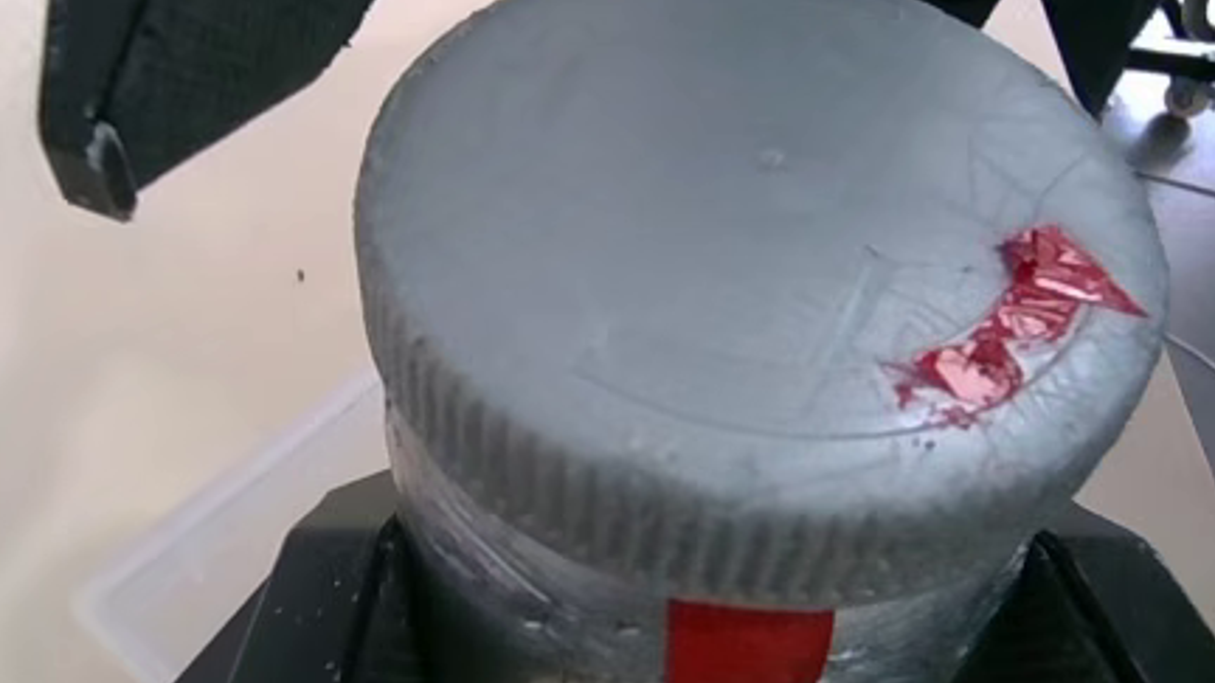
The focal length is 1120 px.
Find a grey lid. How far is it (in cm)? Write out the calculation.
Position in the image: (673, 198)
Opposite edges: (359, 252), (1161, 316)
Size in the image = sqrt((1161 - 359)**2 + (316 - 252)**2) = 805 px
Actual size ~ 4.6 cm
Depth = focal length * actual size / size in the image = 1120 * 4.6 / 805 = 6.4 cm
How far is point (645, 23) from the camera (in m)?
0.07
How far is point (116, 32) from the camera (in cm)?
6.1
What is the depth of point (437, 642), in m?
0.08
